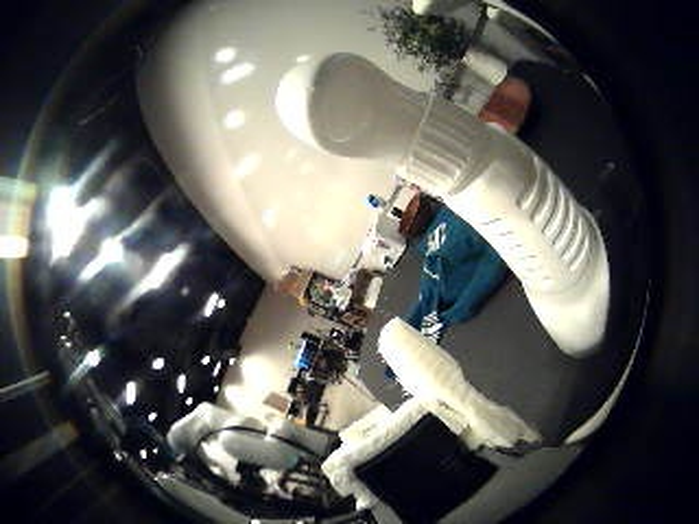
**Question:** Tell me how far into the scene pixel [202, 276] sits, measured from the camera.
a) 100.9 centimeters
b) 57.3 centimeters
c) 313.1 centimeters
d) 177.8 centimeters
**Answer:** c

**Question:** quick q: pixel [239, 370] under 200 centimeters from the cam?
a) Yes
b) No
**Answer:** b

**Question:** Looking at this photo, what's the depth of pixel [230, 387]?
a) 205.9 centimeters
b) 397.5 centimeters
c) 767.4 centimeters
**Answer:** b

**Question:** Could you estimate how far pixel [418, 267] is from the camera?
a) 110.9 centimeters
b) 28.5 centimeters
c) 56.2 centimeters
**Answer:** c

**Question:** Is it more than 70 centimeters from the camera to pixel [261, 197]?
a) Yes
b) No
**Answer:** a

